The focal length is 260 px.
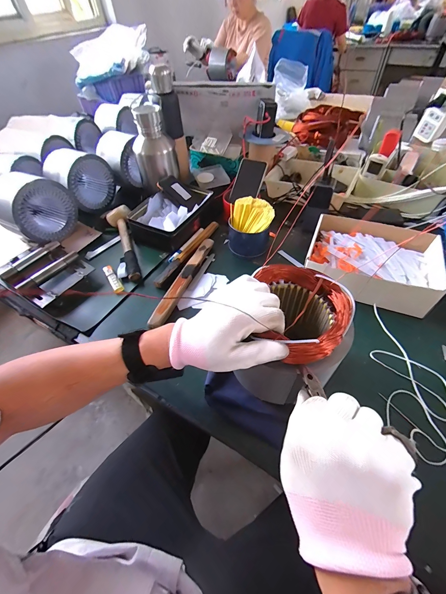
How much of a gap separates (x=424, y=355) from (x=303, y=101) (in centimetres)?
135.8

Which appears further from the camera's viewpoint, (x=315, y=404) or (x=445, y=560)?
(x=445, y=560)

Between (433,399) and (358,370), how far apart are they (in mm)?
109

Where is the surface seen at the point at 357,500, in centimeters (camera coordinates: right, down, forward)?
(9.0, 13.6, 17.3)

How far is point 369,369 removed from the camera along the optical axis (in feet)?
1.442

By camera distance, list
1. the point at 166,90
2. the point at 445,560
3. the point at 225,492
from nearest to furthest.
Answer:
the point at 445,560 < the point at 166,90 < the point at 225,492

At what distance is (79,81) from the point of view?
1.259m

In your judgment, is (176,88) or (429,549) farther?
(176,88)

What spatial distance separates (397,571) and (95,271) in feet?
2.035

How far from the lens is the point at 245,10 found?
5.151 feet

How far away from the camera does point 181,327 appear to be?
0.309 meters

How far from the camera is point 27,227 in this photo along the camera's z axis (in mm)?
619

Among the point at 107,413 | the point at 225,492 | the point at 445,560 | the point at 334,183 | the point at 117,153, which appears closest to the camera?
the point at 445,560

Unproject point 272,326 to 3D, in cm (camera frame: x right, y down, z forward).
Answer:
(5.2, 3.1, 27.5)

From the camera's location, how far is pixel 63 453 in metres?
1.047

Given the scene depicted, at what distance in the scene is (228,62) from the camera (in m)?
1.444

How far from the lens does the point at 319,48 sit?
2060 mm

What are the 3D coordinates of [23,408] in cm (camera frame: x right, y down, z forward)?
(-23.7, 13.3, 30.9)

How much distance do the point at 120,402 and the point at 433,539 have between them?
1140mm

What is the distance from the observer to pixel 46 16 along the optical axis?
4.910ft

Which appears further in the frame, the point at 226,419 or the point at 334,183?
the point at 334,183

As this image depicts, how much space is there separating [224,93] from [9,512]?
1549 mm

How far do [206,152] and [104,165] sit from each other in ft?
1.116
